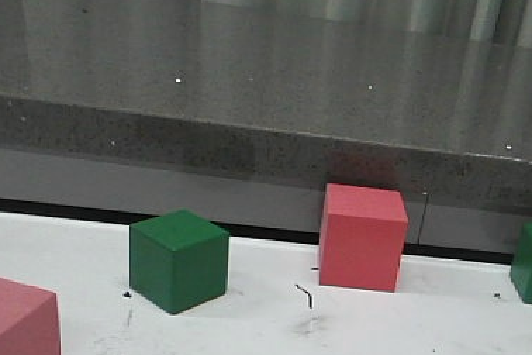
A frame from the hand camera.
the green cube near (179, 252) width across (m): 0.06
